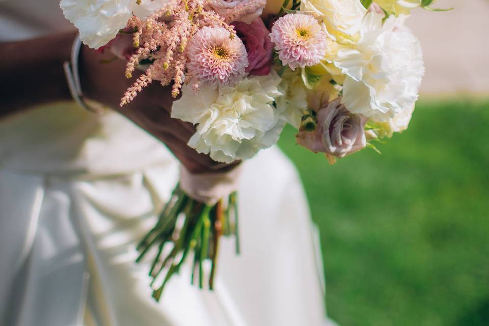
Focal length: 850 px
more distant: the thin metal bracelet at [76, 78] or the white carnation at [233, 117] ... The thin metal bracelet.
measured distance the thin metal bracelet at [76, 78] to the pink dahlia at [216, 56] ... 19 cm.
the lavender rose at [335, 131] to the white carnation at [233, 117] dist ... 8 cm.
